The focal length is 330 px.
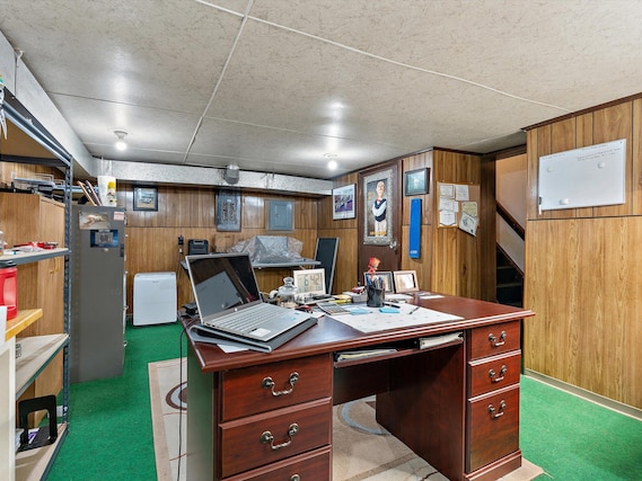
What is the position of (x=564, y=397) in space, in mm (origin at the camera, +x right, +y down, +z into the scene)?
(1964, 1266, 2681)

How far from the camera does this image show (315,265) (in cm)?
552

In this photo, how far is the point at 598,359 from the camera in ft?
8.49

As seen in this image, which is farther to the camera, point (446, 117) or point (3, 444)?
point (446, 117)

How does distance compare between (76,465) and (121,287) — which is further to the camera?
(121,287)

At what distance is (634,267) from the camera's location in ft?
7.86

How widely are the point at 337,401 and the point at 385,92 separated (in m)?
2.12

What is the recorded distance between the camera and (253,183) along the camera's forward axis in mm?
4989

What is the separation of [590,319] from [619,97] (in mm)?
1671

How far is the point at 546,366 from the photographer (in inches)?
116

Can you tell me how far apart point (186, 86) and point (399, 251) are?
9.86ft

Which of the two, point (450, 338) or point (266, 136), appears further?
point (266, 136)

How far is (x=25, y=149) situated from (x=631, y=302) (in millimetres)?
4129

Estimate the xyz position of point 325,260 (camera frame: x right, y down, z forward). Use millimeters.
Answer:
(73, 352, 5659)

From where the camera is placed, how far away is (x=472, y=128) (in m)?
3.11

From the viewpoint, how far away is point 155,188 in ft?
16.2

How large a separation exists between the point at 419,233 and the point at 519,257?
196 cm

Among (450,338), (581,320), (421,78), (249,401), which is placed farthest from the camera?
(581,320)

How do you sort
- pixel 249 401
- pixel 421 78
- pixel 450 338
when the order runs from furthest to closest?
pixel 421 78
pixel 450 338
pixel 249 401

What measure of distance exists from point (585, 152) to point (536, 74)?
1021mm

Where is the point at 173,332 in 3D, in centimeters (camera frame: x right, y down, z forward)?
(-193, 121, 422)

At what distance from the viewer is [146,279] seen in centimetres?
446

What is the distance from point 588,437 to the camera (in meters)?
2.14
